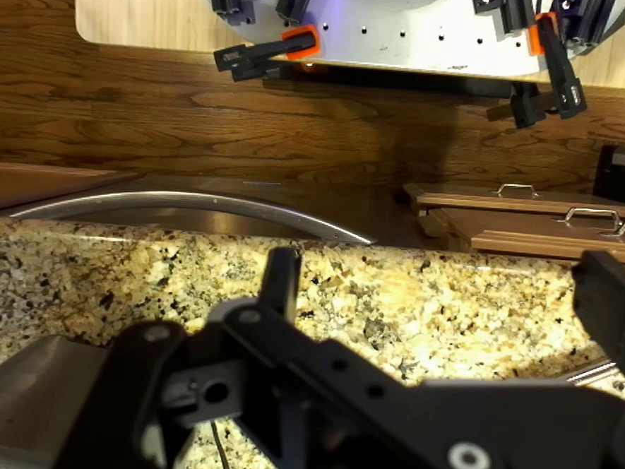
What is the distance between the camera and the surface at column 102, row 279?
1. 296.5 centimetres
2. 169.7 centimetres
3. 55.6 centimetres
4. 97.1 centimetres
3.
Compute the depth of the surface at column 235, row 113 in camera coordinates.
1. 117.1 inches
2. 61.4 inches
2.
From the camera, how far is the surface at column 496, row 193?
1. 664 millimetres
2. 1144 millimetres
2.
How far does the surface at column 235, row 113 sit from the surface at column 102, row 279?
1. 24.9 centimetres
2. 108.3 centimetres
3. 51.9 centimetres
2.
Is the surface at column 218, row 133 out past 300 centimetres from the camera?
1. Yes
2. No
2.
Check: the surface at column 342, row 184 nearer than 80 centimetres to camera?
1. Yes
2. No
2.
